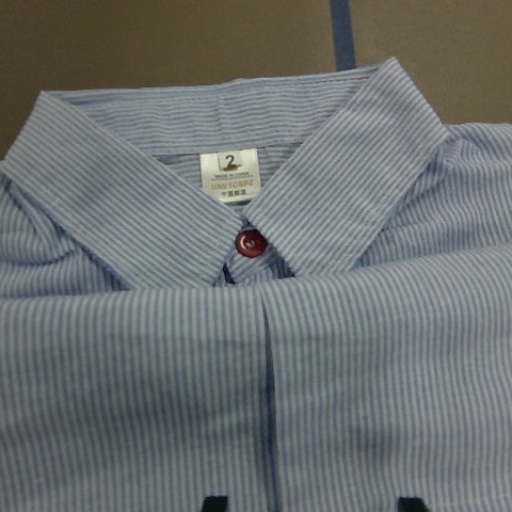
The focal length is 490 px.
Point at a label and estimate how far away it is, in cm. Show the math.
Pixel: (229, 173)
Edges: (201, 180), (259, 173)
Apparent size = sqrt((259 - 201)^2 + (180 - 173)^2) = 58 px
True size: about 2.5 cm
Distance = focal length * true size / apparent size = 490 * 2.5 / 58 = 21.1 cm
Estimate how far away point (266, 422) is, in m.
0.16
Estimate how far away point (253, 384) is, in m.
0.16
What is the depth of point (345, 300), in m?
0.16
